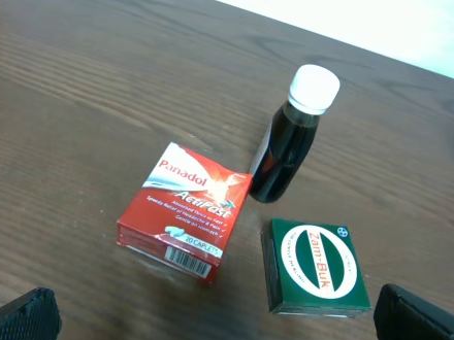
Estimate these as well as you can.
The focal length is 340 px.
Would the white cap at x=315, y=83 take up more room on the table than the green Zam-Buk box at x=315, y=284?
No.

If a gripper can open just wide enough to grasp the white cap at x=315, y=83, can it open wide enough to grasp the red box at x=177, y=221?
No.

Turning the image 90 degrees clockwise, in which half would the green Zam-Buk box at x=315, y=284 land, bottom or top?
Bottom.

